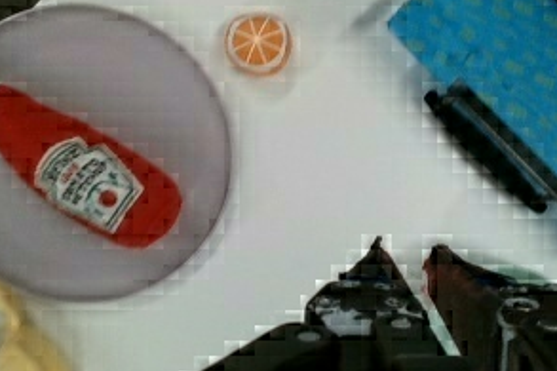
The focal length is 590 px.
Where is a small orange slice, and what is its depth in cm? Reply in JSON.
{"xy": [257, 40], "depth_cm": 52.1}
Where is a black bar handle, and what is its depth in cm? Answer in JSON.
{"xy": [499, 149], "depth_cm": 51.7}
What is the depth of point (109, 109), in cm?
52.1
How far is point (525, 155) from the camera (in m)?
0.51
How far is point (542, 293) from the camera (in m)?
0.13
